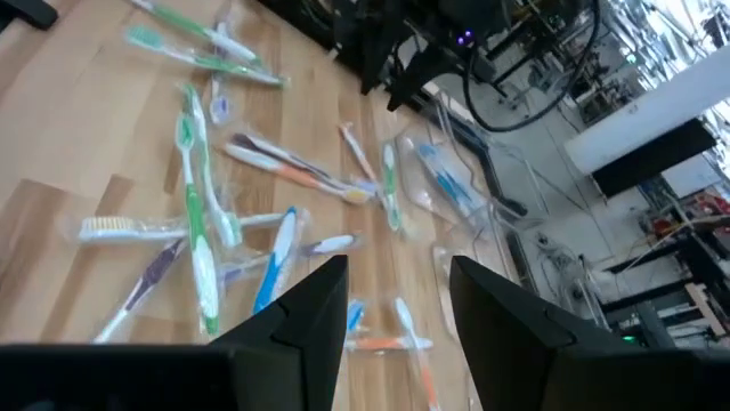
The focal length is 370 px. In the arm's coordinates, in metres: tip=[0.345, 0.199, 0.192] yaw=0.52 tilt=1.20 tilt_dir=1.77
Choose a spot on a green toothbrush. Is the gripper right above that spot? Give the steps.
Green toothbrush: at (140, 35)
Going straight down, the gripper lands at: (171, 408)
Offset right in the picture: about -0.140 m
Offset up in the picture: about 0.303 m
Picture right, in the arm's axes = (cos(yaw), sin(yaw)) = (cos(0.52), sin(0.52)) = (0.868, 0.497)
Picture up, in the arm's axes = (-sin(yaw), cos(yaw)) = (-0.497, 0.868)
Move = offset right * picture right + offset up * picture up = -0.140 * (0.868, 0.497) + 0.303 * (-0.497, 0.868) = (-0.272, 0.193) m
Goal = tip + move = (0.345, 0.199) + (-0.272, 0.193) = (0.073, 0.392) m
Length of the move = sqrt((-0.272)^2 + 0.193^2) = 0.334 m
Lined up (within 0.02 m)? 0.334 >= 0.02, so no
